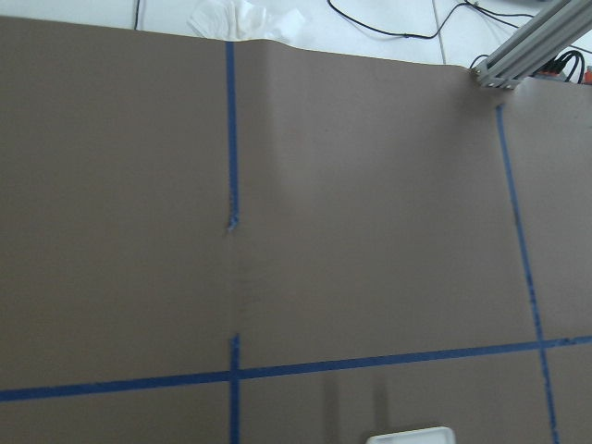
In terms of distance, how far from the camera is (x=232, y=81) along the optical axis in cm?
52.3

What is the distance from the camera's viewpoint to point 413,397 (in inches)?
19.31

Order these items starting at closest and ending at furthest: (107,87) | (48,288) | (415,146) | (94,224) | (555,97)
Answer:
(48,288) → (94,224) → (107,87) → (415,146) → (555,97)

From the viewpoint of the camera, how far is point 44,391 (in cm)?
38.8

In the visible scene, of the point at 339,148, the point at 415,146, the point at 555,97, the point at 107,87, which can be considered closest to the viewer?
the point at 107,87

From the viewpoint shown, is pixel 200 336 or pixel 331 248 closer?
pixel 200 336

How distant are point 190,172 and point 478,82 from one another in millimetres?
451

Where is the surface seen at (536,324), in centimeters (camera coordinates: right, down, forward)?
(31.6, 13.2, 56.7)

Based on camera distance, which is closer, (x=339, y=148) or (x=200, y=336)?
(x=200, y=336)

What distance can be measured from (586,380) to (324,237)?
0.41m

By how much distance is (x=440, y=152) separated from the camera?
59.1cm

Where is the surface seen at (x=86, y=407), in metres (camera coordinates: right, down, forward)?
(-0.193, 0.168, 0.394)

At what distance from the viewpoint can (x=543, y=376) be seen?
0.55 m

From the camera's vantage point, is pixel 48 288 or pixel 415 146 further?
pixel 415 146

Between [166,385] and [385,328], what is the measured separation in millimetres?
247

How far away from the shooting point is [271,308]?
1.535 feet

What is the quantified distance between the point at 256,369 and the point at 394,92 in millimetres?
404

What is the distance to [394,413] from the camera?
480 mm

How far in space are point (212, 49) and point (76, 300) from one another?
0.33m

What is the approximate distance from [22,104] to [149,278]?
0.23 meters

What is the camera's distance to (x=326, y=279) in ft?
1.62

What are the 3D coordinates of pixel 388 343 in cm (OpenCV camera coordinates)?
(10.7, 13.8, 49.8)

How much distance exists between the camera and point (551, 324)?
57.4cm
